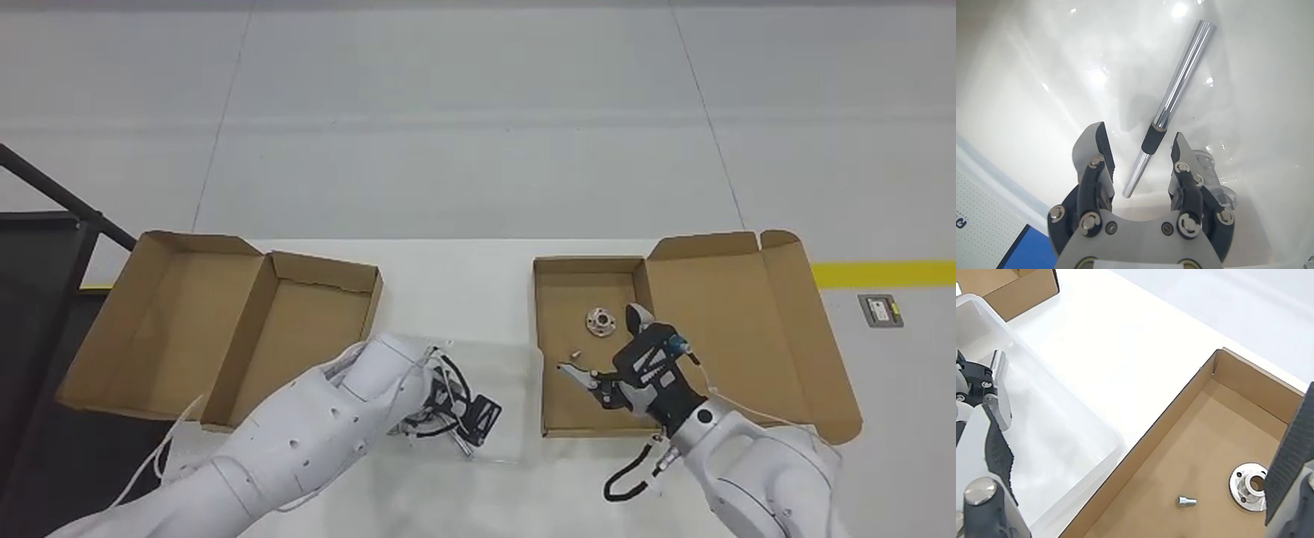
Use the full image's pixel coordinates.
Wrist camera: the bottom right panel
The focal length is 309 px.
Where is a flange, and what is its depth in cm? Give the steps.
Position in the image: (1248, 482)
Edge pixels: (1246, 510), (1248, 463)
Size in pixels = √((1248 - 1246)² + (510 - 463)²) = 47 px
True size ≈ 5.1 cm
Distance = focal length · true size / size in pixels = 309 · 5.1 / 47 = 33.5 cm
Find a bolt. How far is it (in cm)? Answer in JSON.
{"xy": [1185, 502], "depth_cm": 34.0}
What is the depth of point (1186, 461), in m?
0.367
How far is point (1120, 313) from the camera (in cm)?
49.1
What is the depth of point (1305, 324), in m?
1.091
